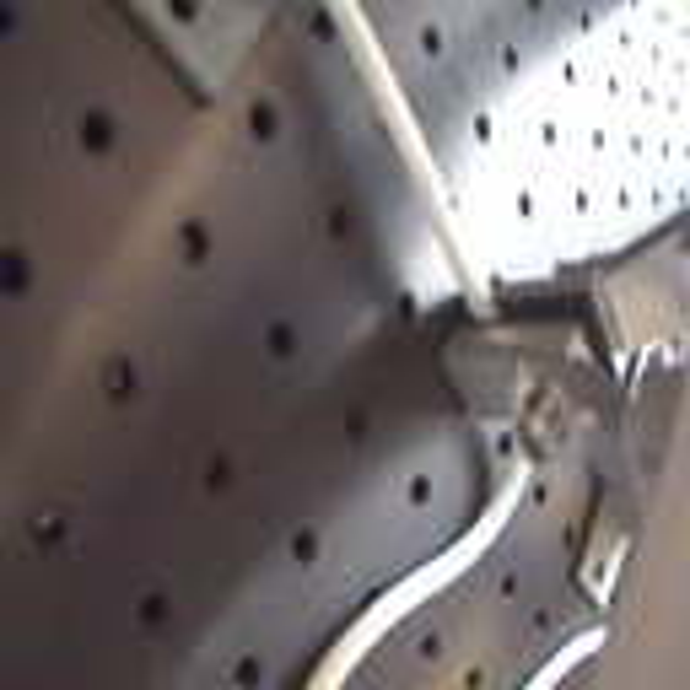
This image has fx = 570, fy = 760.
distance camera the point at (320, 45)
Use a full sentence.
The z-distance from the camera to the point at (320, 45) is 0.126 meters.
Looking at this photo, what's the depth of the point at (13, 574)? Use a full sentence.
From where the picture was taken, the point at (13, 574) is about 0.089 meters away.
Distance of the point at (293, 304) from the lens? Use a full sentence.
In this image, the depth of the point at (293, 304) is roughly 0.124 meters.
Between the point at (148, 121) and the point at (423, 649), which is further from where the shot was taken? Use a full sentence.
Of the pair the point at (423, 649) and the point at (148, 121), the one farther out is the point at (423, 649).
camera to the point at (88, 584) distance pls
Use a full sentence.
The point at (88, 584) lies at roughly 0.098 meters from the camera.
